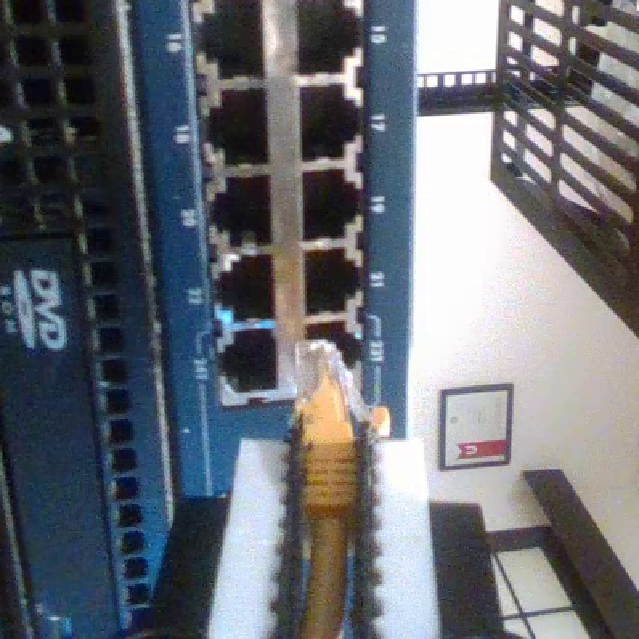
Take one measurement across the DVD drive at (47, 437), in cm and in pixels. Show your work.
Real size ≈ 1.5 cm
Edge pixels: (2, 444), (97, 430)
Apparent size = sqrt((97 - 2)^2 + (444 - 430)^2) = 96 px
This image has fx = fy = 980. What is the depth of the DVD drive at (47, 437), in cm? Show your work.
Distance = focal length * real size / apparent size = 980 * 1.5 / 96 = 15.3 cm
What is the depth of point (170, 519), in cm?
17.2
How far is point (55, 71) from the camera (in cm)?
13.7
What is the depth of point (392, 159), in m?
0.17
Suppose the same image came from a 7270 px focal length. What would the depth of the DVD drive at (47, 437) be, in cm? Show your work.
Distance = focal length * real size / apparent size = 7270 * 1.5 / 96 = 113.6 cm
